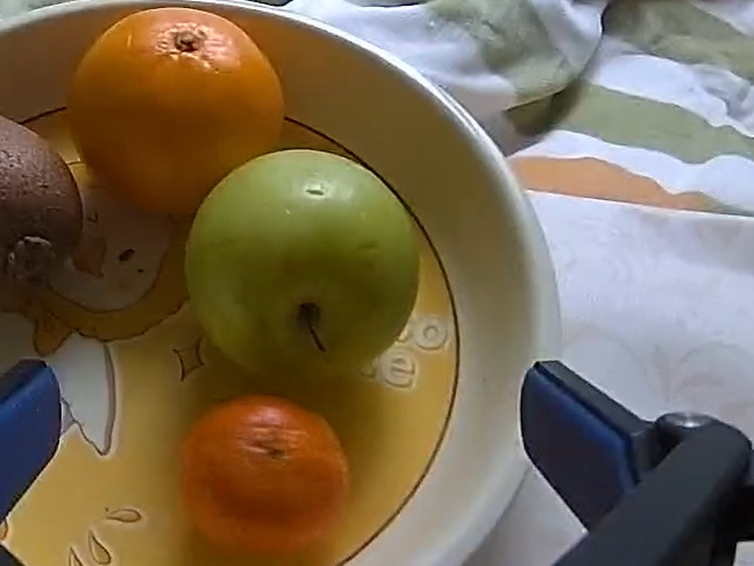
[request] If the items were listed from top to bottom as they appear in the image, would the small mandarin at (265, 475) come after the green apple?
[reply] yes
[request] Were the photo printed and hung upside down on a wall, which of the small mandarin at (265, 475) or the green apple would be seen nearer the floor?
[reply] the green apple
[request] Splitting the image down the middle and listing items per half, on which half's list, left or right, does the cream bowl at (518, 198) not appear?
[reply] left
